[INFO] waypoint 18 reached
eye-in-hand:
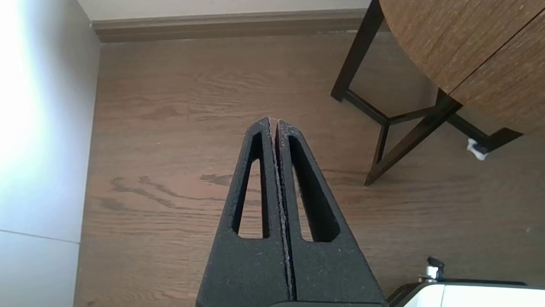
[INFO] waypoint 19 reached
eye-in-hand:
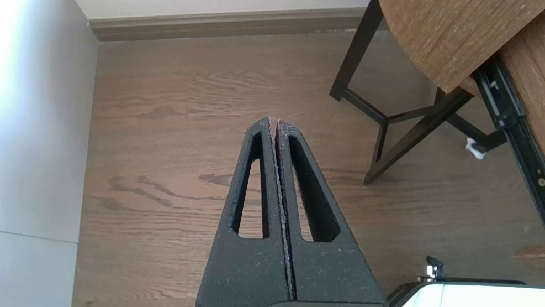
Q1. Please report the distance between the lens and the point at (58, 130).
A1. 674 millimetres

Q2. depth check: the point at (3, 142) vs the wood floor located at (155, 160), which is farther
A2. The wood floor located at (155, 160)

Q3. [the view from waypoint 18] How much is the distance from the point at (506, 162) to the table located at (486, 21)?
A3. 641 millimetres

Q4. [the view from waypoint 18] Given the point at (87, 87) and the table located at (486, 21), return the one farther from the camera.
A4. The point at (87, 87)

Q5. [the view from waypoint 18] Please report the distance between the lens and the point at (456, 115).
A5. 831 millimetres

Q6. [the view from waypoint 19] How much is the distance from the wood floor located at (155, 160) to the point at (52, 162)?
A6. 217 millimetres

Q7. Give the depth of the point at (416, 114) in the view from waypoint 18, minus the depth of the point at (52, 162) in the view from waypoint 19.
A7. 141 millimetres

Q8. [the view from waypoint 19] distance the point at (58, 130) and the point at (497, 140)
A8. 898 millimetres

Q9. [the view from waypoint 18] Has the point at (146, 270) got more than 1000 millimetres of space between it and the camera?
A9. No

